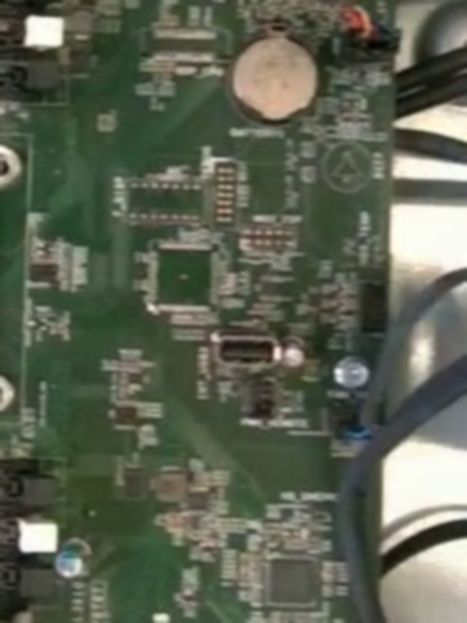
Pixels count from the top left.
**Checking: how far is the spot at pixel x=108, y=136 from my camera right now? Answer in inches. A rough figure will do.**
8 inches

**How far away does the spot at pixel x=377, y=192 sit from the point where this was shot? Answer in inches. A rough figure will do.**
8 inches

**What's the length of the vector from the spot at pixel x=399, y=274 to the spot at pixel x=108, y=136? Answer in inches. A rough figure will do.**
3 inches

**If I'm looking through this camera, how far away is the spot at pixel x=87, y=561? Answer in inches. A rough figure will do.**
8 inches

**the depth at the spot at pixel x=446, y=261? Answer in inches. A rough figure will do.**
9 inches

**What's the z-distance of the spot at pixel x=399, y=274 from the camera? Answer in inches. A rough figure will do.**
9 inches

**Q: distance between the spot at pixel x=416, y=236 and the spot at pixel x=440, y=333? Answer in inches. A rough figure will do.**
1 inch

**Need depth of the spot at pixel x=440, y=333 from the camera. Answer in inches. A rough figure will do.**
9 inches

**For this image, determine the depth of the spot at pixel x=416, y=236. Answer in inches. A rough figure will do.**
9 inches

